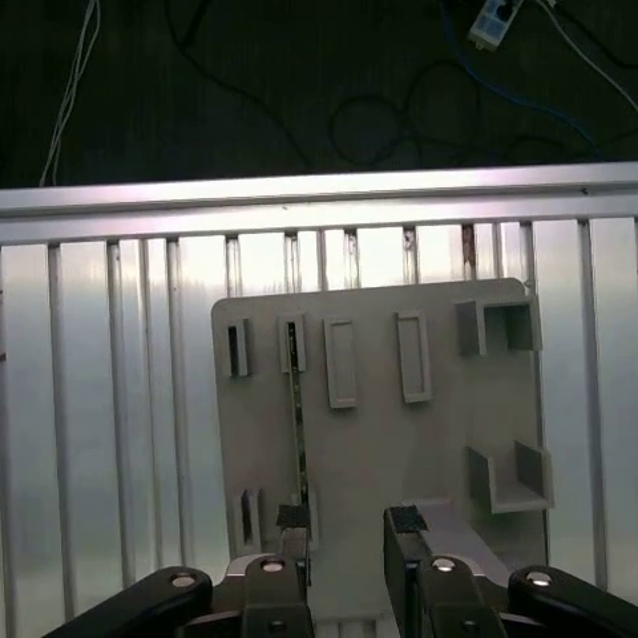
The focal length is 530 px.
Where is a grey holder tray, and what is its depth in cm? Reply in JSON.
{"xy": [418, 372], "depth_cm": 33.5}
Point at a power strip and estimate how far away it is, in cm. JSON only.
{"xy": [489, 29], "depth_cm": 118.6}
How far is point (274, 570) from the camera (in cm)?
10.6
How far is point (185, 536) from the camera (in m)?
0.349
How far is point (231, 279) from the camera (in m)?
0.355
